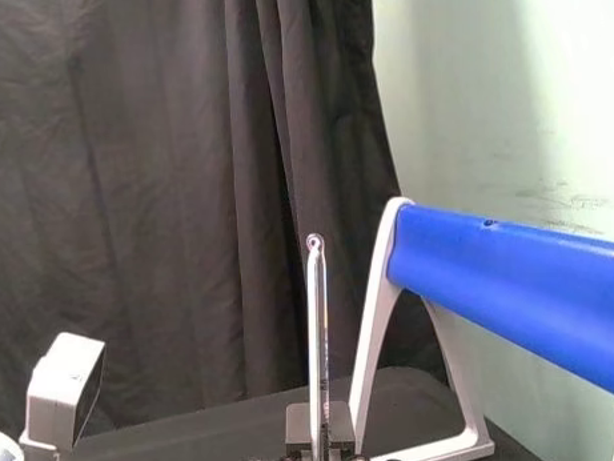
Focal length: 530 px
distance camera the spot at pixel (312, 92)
The spot at pixel (312, 92) sits about 0.866 metres away.
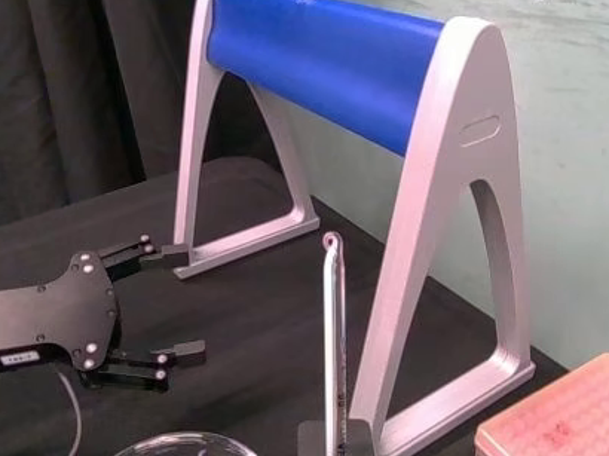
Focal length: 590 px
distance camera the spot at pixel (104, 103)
The spot at pixel (104, 103) sits about 0.986 metres away.
